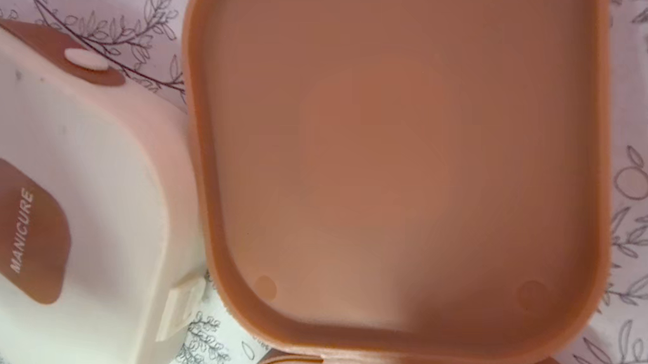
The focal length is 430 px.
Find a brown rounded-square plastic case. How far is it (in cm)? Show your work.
Position in the image: (396, 26)
Opposite edges: (204, 224), (608, 217)
Size in the image = √((608 − 204)² + (224 − 217)²) = 404 px
Actual size ≈ 10.8 cm
Depth = focal length × actual size ÷ size in the image = 430 × 10.8 ÷ 404 = 11.5 cm
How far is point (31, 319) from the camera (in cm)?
14.8
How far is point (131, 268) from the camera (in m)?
0.126
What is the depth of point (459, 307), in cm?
11.2
